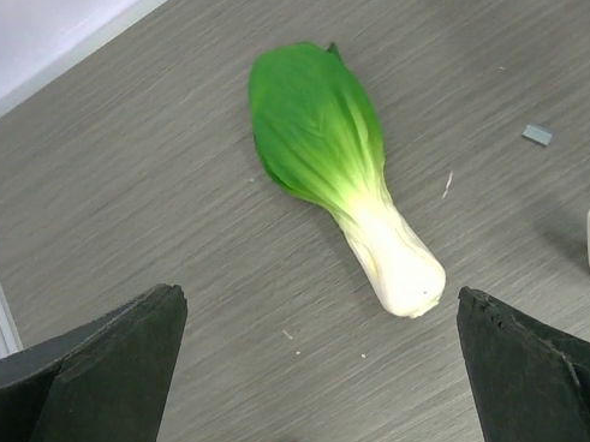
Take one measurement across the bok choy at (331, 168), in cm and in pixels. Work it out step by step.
Physical span ≈ 22.6 cm
Endpoints: (279, 48), (394, 313)
Apparent span = √((394 - 279)² + (313 - 48)²) = 289 px
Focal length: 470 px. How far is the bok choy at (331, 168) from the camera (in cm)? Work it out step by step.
Distance from the camera = focal length · physical span / apparent span = 470 · 22.6 / 289 = 36.8 cm
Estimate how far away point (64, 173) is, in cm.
48.2
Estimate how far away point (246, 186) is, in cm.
43.6
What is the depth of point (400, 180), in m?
0.406
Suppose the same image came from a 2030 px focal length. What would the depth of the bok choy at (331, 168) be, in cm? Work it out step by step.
Distance from the camera = focal length · physical span / apparent span = 2030 · 22.6 / 289 = 158.7 cm
